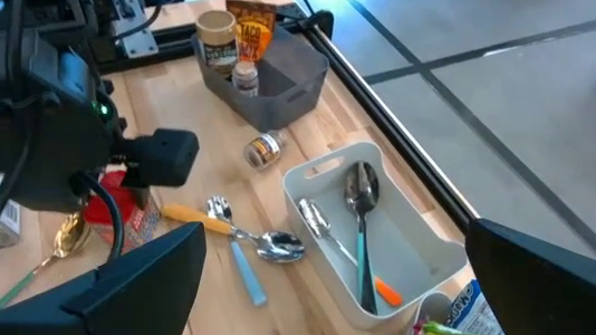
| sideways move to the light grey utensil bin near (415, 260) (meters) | right 0.12 |
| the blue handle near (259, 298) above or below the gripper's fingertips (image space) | below |
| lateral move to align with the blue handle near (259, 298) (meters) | left 0.07 |
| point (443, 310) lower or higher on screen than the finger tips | lower |
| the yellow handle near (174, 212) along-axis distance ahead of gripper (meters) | 0.32 |
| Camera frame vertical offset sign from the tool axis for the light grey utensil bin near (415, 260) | down |
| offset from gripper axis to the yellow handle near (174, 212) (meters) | left 0.18, down 0.15 |
